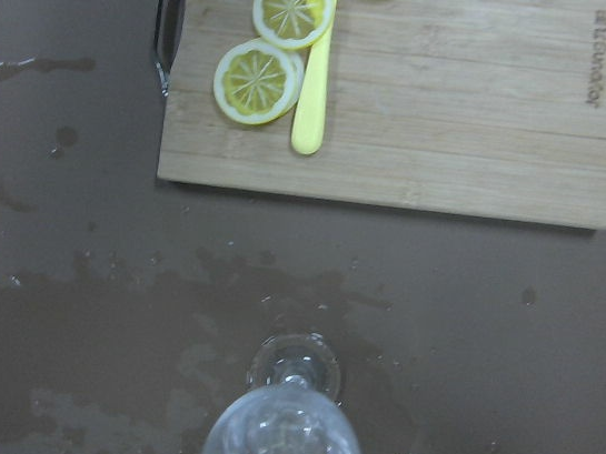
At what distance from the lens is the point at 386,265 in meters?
0.387

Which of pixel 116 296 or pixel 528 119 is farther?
pixel 116 296

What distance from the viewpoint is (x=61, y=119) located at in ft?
1.296

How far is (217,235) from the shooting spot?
39.2 centimetres

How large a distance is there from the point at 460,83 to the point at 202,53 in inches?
7.41

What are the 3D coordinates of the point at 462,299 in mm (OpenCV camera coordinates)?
(119, 54, 385)

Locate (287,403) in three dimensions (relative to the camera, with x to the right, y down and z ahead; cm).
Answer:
(-0.7, 8.1, 23.7)

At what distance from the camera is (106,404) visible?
0.396 m

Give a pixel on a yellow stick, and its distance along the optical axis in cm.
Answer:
(314, 79), 36.3 cm

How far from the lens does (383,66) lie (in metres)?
0.368

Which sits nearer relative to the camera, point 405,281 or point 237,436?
point 237,436

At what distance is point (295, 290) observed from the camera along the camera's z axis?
1.279 feet

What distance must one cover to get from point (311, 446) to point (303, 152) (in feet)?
0.692

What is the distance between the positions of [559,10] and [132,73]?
0.319 m

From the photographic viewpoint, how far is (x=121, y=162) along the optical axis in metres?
0.393

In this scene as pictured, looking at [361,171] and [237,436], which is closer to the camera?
[237,436]

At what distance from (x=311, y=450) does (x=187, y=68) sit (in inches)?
10.94

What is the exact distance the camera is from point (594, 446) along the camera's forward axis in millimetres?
383
